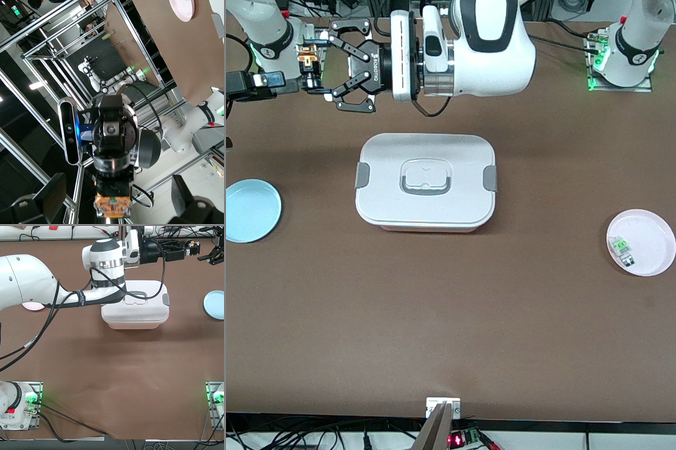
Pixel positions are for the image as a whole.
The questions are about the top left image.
Input: Is the separation between the switch at <112, 205> and the tool tip below 33 cm? (yes/no)
Output: yes
